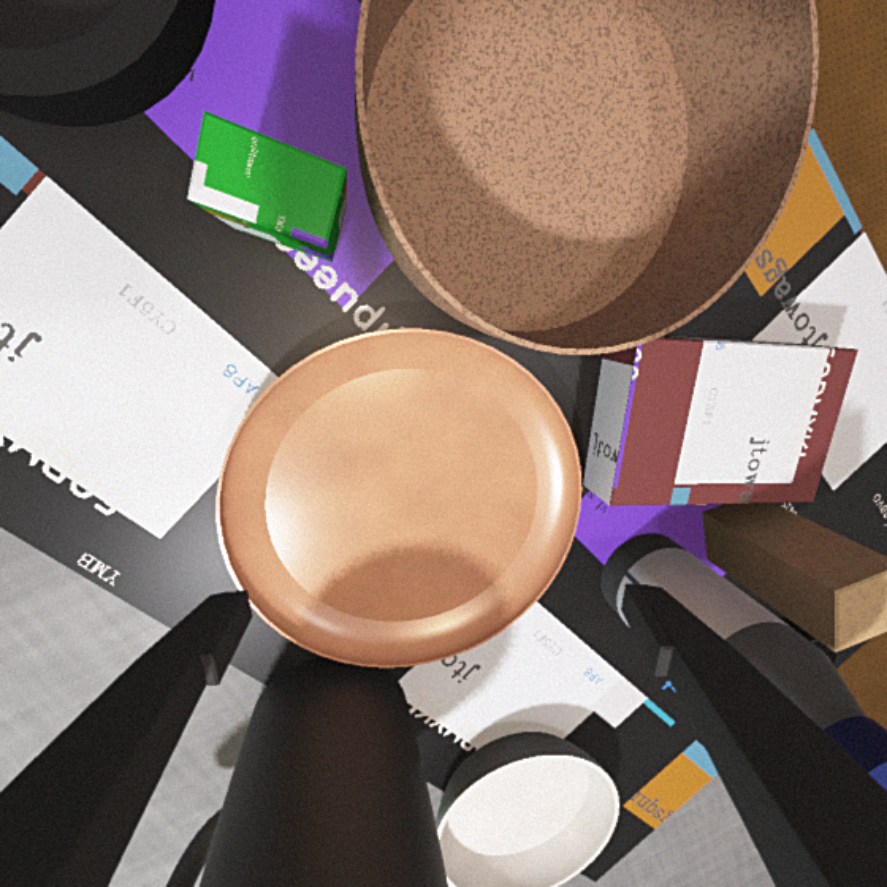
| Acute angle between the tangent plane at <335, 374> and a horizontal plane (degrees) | 21 |
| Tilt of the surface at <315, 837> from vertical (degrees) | 1 |
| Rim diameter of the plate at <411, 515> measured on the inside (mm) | 142 |
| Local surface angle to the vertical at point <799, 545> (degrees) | 0 |
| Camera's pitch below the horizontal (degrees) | 70 |
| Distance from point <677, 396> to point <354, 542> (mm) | 141 |
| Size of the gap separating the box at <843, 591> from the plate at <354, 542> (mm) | 72 |
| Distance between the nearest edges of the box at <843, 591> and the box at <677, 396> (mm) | 5 |
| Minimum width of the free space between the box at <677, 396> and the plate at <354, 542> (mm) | 7 |
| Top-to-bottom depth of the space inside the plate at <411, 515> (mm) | 10 |
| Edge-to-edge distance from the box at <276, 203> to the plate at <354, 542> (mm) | 26 |
